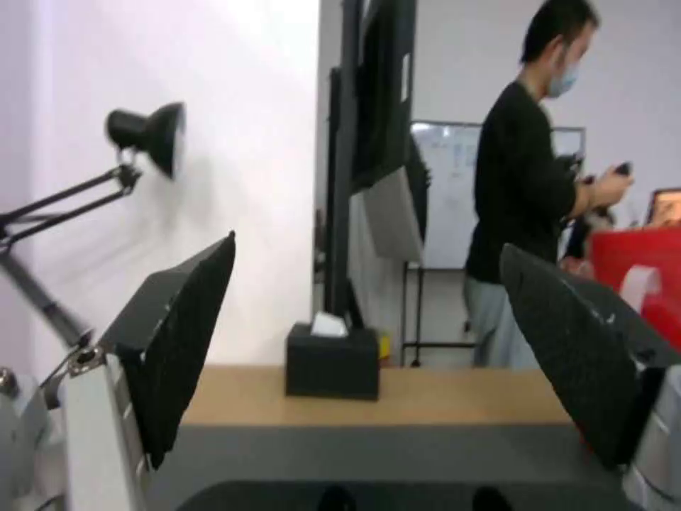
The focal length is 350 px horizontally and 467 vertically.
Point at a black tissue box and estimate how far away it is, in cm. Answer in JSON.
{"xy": [339, 367], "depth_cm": 69.0}
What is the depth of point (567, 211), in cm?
118.5
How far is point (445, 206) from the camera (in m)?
2.793
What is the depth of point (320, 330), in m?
0.747
